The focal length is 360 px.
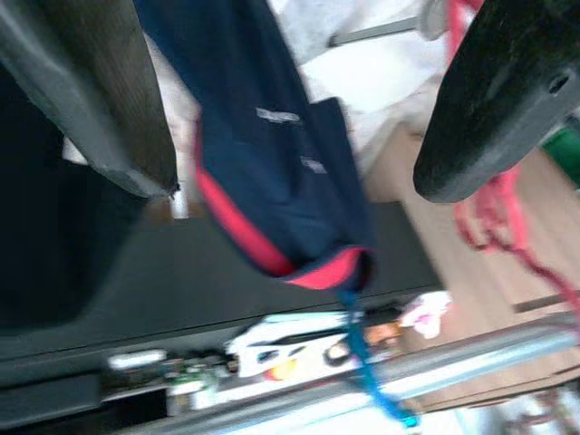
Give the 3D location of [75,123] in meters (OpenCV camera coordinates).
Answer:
(-0.040, -0.019, 0.066)

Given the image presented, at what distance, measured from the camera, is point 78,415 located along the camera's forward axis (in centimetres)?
93.1

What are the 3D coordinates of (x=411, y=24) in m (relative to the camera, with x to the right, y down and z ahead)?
(0.224, -0.372, 0.662)

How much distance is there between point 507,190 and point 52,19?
0.26m

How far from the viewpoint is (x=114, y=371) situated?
929mm

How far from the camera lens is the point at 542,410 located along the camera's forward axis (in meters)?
1.09

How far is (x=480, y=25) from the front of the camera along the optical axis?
0.07 meters

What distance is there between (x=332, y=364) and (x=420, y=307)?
37.7 cm

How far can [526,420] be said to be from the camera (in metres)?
1.15

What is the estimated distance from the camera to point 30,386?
2.843ft

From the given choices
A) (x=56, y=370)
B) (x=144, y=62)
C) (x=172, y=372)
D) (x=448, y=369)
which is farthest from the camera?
(x=172, y=372)

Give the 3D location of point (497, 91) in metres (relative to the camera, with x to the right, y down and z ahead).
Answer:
(0.039, -0.025, 0.067)

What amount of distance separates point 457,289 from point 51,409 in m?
1.12

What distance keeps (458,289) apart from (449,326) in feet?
0.42

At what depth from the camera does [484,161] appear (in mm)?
74

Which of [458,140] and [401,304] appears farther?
[401,304]

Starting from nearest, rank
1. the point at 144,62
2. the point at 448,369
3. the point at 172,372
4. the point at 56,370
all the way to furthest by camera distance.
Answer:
the point at 144,62 → the point at 448,369 → the point at 56,370 → the point at 172,372

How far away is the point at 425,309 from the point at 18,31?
117.0 cm

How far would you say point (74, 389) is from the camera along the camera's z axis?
881 mm

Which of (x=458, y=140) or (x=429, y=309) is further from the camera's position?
(x=429, y=309)

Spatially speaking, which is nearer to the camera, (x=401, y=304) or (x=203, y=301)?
(x=203, y=301)

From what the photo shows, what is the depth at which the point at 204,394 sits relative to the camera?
1158 mm
